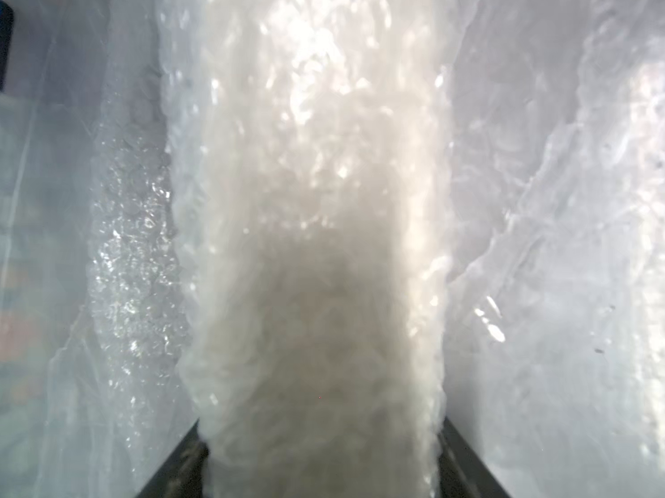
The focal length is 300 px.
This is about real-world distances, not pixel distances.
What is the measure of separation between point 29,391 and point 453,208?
0.315 meters

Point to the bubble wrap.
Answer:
[314, 210]

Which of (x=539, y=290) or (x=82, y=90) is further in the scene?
(x=82, y=90)

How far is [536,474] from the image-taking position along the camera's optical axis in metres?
0.093

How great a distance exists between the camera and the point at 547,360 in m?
0.090

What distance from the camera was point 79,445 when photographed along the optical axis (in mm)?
198

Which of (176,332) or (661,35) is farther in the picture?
(176,332)

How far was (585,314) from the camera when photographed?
8.5 centimetres

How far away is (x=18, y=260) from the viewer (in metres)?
0.218

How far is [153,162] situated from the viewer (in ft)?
0.497

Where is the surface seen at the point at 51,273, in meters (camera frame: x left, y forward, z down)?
(0.187, 0.199, 0.015)

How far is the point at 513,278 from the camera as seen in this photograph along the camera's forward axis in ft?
0.300

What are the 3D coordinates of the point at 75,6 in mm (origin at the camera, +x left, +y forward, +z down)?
(150, 172, -132)

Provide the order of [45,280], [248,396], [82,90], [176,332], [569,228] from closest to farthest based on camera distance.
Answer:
1. [248,396]
2. [569,228]
3. [176,332]
4. [82,90]
5. [45,280]

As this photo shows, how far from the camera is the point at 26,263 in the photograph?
21.3cm

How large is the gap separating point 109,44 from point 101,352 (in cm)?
16.5

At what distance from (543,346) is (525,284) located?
0.018m

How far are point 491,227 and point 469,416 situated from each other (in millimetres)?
59
